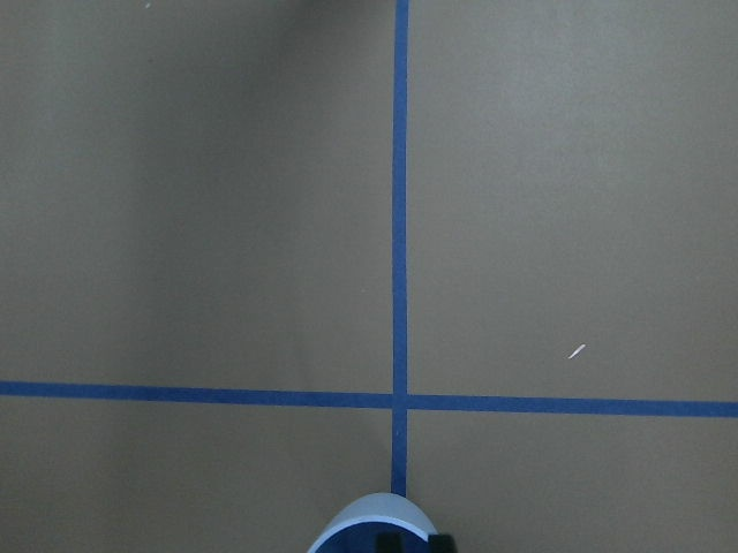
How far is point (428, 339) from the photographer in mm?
372

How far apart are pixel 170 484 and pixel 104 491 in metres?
0.047

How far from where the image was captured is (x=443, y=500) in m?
0.353

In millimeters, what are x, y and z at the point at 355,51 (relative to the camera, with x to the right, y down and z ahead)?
(-11, -174, 414)

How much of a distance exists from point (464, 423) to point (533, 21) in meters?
0.306

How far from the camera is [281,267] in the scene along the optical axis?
0.388 meters

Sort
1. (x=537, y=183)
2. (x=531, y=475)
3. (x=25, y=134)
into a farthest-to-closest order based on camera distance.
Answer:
1. (x=25, y=134)
2. (x=537, y=183)
3. (x=531, y=475)

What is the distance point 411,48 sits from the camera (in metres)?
0.412

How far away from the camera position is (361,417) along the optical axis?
366 mm

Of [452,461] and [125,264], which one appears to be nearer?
[452,461]

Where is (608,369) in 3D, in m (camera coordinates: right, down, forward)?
(0.161, 0.064, 0.361)

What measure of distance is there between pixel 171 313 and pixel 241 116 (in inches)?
6.25

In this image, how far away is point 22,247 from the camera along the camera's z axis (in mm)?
404

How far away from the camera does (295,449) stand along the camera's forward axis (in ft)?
1.197

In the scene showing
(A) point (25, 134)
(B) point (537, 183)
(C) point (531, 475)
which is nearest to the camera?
(C) point (531, 475)

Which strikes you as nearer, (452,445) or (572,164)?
(452,445)

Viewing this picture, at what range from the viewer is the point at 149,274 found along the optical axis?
15.48 inches

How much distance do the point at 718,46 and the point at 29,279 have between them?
1.786 feet

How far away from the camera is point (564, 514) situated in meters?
0.347

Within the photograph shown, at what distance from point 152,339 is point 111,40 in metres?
0.246

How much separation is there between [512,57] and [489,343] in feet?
0.716

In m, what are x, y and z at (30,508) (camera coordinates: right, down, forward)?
(-0.237, 0.163, 0.369)

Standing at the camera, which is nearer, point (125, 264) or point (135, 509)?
point (135, 509)
